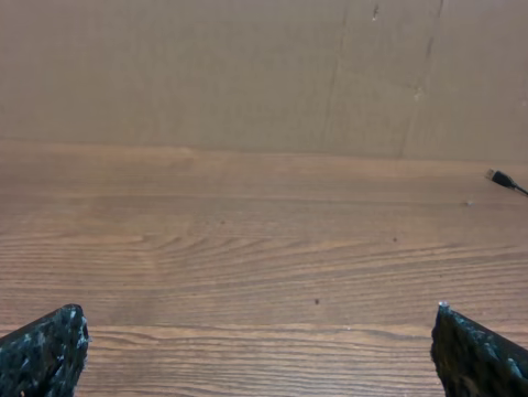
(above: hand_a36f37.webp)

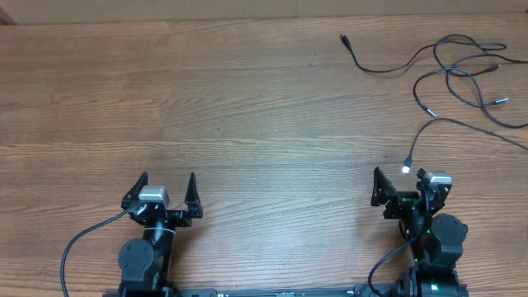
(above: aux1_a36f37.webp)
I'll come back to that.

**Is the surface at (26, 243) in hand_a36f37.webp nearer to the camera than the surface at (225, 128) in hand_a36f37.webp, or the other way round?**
the surface at (26, 243) in hand_a36f37.webp

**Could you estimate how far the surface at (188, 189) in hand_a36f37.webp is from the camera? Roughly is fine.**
about 49 centimetres

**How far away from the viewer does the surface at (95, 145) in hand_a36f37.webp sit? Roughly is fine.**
about 59 centimetres

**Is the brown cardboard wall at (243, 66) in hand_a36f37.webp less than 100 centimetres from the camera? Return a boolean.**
true

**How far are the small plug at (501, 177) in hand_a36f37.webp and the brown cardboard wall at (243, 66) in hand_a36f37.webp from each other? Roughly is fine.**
about 45 centimetres

